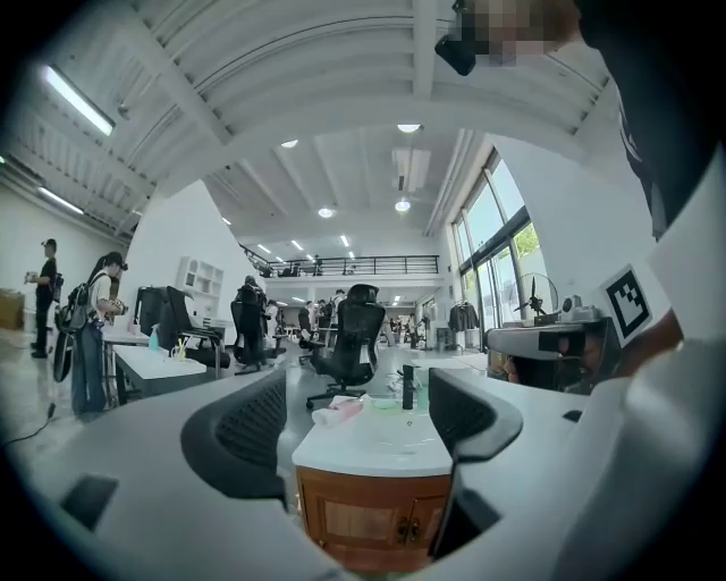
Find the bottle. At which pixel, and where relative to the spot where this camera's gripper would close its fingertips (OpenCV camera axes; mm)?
(338, 412), offset (-92, 362, 388)

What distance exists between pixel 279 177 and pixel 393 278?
5616mm

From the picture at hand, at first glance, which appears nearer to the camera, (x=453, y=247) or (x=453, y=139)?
(x=453, y=139)

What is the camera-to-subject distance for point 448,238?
5968mm

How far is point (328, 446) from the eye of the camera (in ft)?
1.196

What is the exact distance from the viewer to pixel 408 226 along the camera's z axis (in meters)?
7.313

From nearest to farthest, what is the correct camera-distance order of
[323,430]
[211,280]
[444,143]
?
[323,430] < [211,280] < [444,143]

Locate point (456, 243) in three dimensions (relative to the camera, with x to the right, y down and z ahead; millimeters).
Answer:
(3483, -1683, 5897)

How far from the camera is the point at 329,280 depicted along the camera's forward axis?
22.015ft

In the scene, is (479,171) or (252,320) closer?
(252,320)

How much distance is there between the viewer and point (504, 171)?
2.766 metres

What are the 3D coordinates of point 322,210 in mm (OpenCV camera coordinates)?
(-1559, -2959, 6124)

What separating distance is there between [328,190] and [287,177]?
1.571 m

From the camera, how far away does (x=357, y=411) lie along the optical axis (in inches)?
22.29

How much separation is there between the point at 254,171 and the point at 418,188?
226.22 inches

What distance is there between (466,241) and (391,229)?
3170 millimetres

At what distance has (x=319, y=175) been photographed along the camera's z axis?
528.1cm

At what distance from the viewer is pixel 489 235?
150.72 inches
